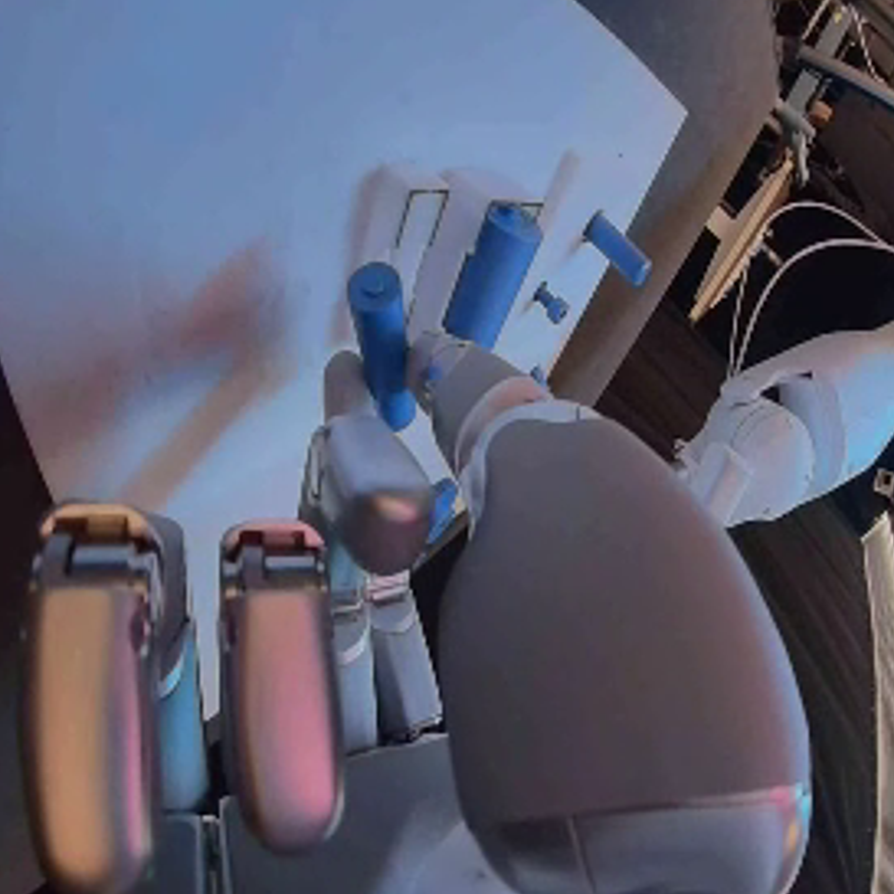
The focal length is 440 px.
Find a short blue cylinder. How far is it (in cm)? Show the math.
Pixel: (496, 270)
Opposite edges: (465, 262), (519, 286)
Size in the image = sqrt((519 - 465)**2 + (286 - 262)**2) = 59 px
Physical size ~ 2.2 cm
Distance = focal length * physical size / size in the image = 440 * 2.2 / 59 = 16.4 cm
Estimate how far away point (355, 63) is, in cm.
9.3
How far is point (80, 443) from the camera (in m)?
0.098
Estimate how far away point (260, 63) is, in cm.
7.7
